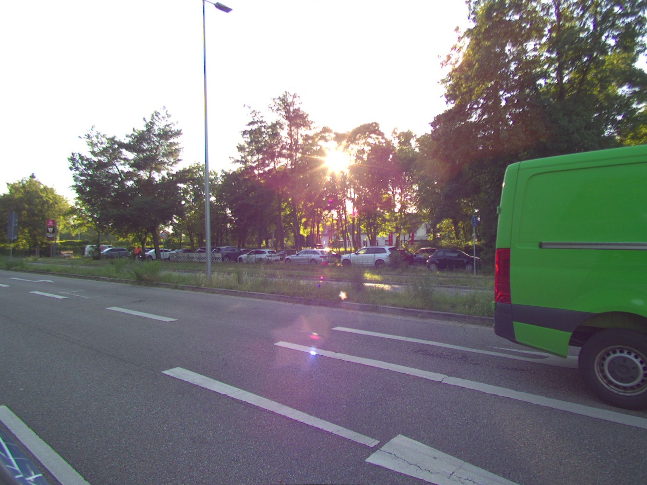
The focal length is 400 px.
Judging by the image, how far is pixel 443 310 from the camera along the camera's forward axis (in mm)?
8014

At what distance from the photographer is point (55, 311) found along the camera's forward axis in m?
9.45

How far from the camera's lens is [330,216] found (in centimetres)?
4916

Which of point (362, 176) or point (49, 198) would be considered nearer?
point (362, 176)

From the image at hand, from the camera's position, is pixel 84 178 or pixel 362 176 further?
pixel 362 176

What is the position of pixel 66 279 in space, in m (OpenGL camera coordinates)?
(-12.72, -1.76, -19.93)

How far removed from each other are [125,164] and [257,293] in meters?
34.9

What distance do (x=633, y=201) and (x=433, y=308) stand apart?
16.1 ft

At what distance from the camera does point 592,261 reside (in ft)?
12.3

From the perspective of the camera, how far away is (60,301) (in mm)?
11331

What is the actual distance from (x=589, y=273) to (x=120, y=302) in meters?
10.8

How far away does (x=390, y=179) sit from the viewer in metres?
47.4

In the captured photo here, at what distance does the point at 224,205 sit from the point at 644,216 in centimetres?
5922

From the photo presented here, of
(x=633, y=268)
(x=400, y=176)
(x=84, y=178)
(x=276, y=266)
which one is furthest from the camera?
(x=400, y=176)

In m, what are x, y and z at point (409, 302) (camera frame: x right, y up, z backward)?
(1.83, -1.24, -8.69)

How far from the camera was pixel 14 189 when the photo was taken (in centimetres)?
6807

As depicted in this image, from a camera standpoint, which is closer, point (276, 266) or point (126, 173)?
point (276, 266)

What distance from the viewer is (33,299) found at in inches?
463

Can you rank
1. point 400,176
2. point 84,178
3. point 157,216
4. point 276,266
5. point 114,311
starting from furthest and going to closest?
point 400,176
point 157,216
point 84,178
point 276,266
point 114,311

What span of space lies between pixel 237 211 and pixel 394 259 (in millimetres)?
33986

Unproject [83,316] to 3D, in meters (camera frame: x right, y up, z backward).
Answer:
(-5.24, -1.57, -8.80)

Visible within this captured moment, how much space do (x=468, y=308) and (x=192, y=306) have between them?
6.41 m

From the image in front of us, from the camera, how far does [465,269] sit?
26.5 meters
